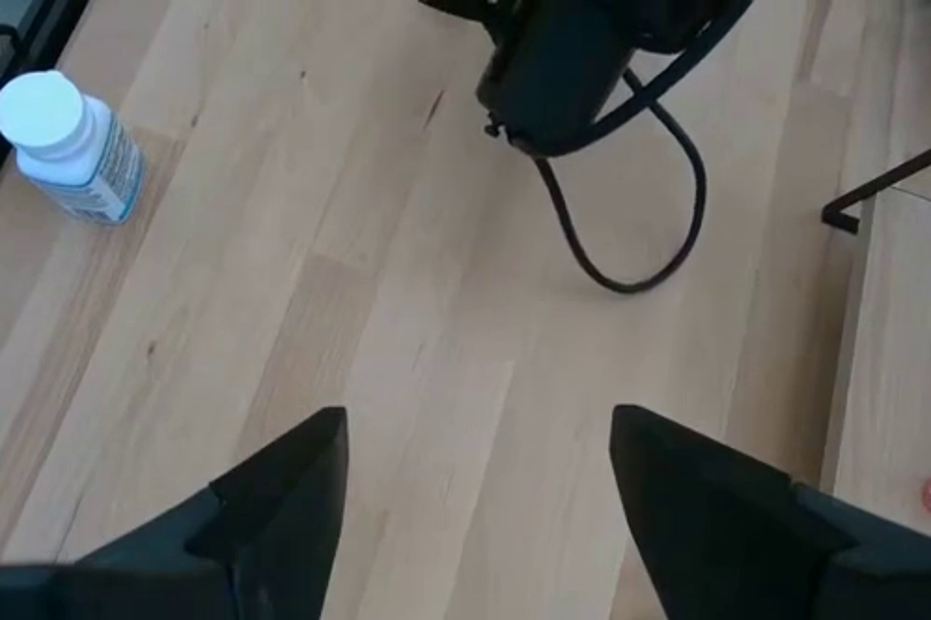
Operator: Which vertical line of a 3x3 composition grid lies farther from the white cap at pixel x=41, y=114: left or right?
Robot: right
Operator: To separate the white cap at pixel x=41, y=114 from the gripper, is it good advice to move the white cap at pixel x=41, y=114 toward the camera image's right?
Robot: no
